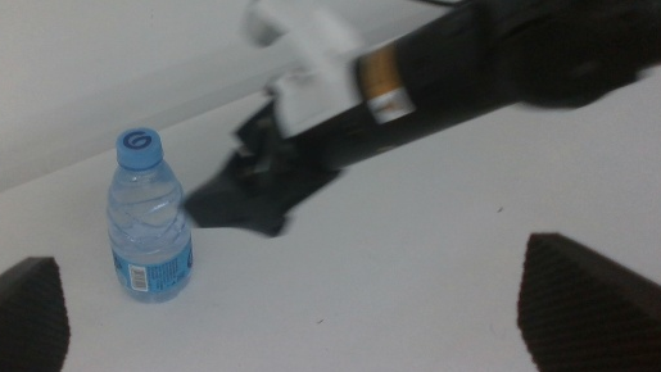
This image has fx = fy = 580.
How deep is the bottle relative to the fingertips, in the gripper's pointing direction? Tell me briefly. 29.2 cm ahead.
The bottle sideways from the fingers: how far? Tell me briefly. Roughly 9.4 cm to the left.
